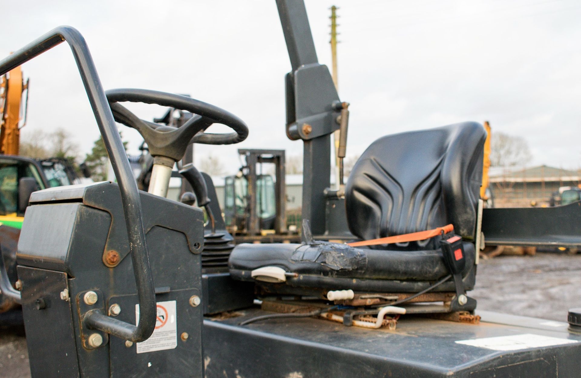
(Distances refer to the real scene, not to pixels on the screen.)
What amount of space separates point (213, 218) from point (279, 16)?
97cm

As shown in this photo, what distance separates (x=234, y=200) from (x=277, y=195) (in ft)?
6.57

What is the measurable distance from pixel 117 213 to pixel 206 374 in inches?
39.8

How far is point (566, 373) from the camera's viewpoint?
148 cm

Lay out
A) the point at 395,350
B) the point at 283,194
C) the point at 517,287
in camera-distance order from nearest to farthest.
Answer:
1. the point at 395,350
2. the point at 517,287
3. the point at 283,194

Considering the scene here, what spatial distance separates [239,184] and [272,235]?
273 cm

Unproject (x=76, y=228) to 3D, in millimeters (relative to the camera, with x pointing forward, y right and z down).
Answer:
(990, -405, 74)

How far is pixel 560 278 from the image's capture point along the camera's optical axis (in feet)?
27.4

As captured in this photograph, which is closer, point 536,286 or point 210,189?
point 210,189

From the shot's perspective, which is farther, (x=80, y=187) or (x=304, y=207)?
(x=304, y=207)

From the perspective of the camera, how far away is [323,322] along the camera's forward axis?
1.79 m

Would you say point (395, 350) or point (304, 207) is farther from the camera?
point (304, 207)

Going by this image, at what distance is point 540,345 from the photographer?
144 centimetres

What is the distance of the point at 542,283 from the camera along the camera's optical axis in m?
7.64

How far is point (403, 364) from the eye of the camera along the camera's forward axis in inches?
50.6

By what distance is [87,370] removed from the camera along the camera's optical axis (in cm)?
100

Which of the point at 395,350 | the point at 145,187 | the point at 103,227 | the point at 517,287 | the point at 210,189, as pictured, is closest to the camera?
the point at 103,227

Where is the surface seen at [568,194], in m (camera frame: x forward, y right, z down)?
(12.77, 6.76, 0.14)

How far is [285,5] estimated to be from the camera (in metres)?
2.37

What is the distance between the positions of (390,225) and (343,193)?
0.41 metres

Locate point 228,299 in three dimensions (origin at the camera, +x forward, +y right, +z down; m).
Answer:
(2.07, -0.24, 0.44)

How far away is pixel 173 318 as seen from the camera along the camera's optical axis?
3.71 feet

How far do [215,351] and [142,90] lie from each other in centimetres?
100
